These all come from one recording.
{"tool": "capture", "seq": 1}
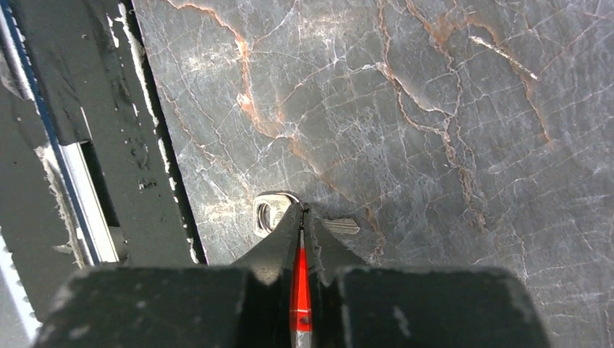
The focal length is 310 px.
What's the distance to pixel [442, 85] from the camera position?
14cm, roughly.
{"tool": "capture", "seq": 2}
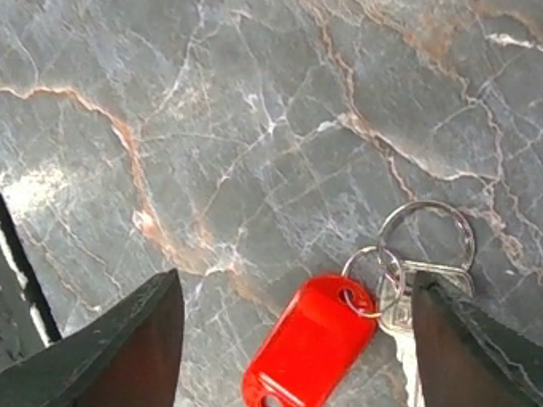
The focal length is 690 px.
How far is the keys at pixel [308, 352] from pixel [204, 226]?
Close to 4cm.
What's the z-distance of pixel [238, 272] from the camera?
I'd estimate 19cm.
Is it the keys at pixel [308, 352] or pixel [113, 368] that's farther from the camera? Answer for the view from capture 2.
That's the keys at pixel [308, 352].
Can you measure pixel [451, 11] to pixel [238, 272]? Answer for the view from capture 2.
About 9cm, straight-line.
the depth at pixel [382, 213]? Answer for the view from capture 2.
The depth is 17cm.
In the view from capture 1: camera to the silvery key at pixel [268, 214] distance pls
Its depth is about 16cm.
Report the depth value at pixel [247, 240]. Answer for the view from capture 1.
16cm or so.
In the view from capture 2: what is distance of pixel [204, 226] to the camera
About 19cm from the camera.
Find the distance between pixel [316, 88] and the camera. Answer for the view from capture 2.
That's 17cm.
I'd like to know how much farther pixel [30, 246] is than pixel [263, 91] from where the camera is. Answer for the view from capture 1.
Roughly 3cm farther from the camera.
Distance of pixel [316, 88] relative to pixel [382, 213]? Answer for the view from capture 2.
Just about 4cm.
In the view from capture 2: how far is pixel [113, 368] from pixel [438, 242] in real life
The distance is about 9cm.
